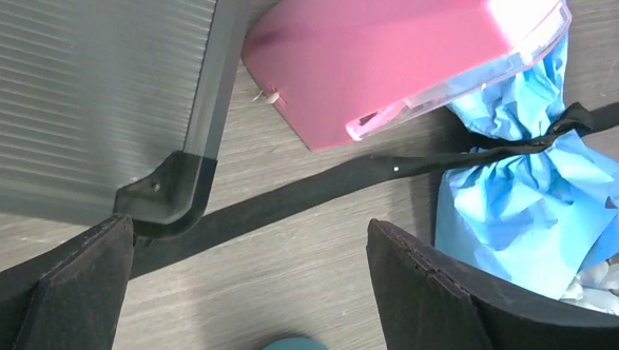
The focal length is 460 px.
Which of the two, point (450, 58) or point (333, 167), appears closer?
point (450, 58)

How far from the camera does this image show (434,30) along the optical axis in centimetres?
21.2

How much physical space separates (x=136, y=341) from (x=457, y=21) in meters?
0.296

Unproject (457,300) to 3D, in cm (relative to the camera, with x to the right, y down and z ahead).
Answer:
(2.6, 2.3, 8.6)

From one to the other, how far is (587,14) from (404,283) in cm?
51.8

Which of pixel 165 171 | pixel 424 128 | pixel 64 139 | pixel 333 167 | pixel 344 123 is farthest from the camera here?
pixel 424 128

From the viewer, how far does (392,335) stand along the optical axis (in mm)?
125

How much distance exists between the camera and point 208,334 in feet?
1.151

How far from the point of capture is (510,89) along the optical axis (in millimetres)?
365

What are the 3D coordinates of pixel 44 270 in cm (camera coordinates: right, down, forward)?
(-5.5, 2.0, 8.9)

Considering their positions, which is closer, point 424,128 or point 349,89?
point 349,89

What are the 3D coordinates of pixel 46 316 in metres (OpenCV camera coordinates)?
(-0.051, 0.028, 0.083)

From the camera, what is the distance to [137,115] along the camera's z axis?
22.1 centimetres

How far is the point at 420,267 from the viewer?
10.4 cm

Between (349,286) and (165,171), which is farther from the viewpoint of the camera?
(349,286)

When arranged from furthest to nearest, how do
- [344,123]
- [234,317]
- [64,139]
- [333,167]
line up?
1. [333,167]
2. [234,317]
3. [344,123]
4. [64,139]

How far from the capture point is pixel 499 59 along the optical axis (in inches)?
8.08

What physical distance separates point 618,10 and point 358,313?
438mm

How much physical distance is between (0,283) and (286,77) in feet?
0.843

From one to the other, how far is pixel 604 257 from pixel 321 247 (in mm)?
220

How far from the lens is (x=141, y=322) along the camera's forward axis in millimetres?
327

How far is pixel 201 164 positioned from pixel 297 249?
0.536 ft

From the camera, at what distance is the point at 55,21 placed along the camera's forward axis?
200 millimetres
